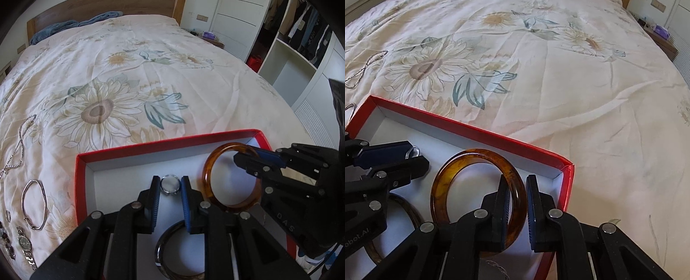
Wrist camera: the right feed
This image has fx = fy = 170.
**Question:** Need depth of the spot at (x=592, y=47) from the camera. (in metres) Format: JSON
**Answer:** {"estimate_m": 0.268}

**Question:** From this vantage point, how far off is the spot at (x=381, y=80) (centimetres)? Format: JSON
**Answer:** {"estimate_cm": 18.1}

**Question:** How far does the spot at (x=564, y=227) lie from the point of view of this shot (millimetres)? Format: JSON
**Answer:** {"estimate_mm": 69}

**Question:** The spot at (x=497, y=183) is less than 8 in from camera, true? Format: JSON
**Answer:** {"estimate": true}

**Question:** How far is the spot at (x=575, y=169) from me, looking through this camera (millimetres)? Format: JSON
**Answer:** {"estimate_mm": 147}

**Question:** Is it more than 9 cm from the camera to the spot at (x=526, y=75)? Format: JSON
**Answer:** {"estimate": true}

